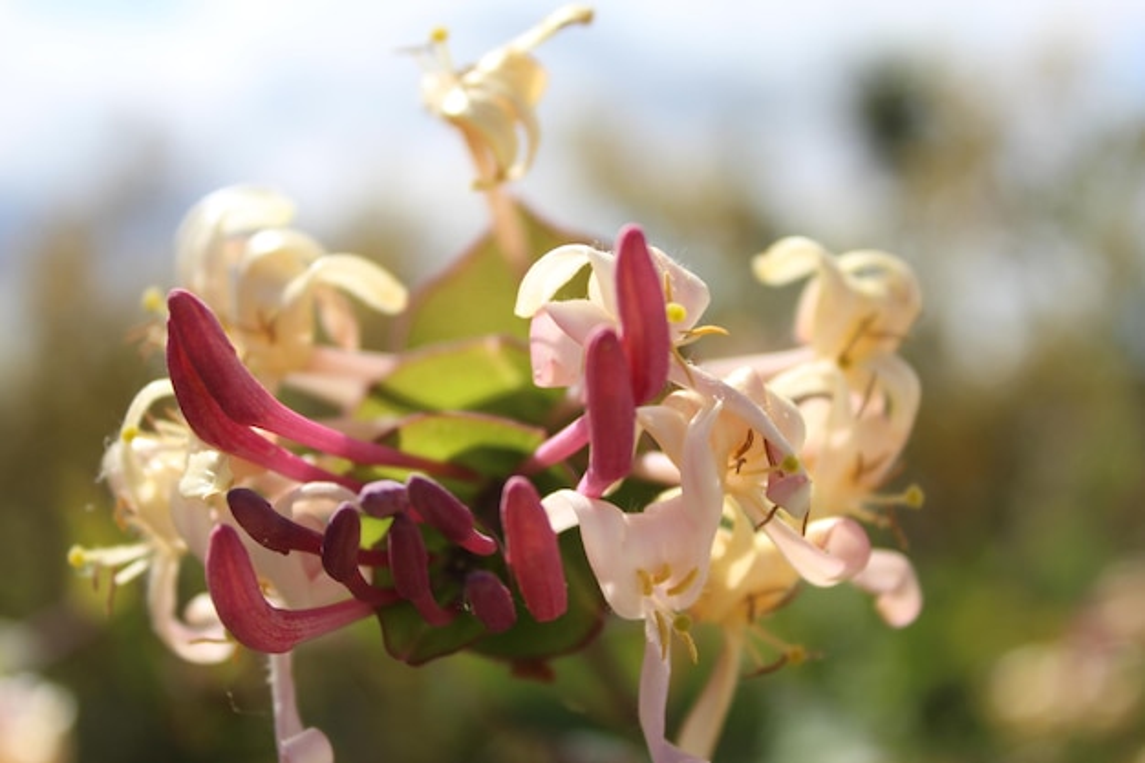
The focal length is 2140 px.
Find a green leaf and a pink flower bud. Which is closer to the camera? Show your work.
Green leaf: pixel (463, 381), depth ~ 23.1 cm
Pink flower bud: pixel (641, 315), depth ~ 18.2 cm
Compare the depths: 18.2 < 23.1
Closer to the camera: pink flower bud
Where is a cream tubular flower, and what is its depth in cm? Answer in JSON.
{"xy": [160, 526], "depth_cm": 21.5}
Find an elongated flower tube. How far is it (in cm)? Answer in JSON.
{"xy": [251, 403], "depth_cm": 19.2}
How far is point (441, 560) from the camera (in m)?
0.213
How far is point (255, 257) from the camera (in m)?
0.229
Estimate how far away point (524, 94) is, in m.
0.229
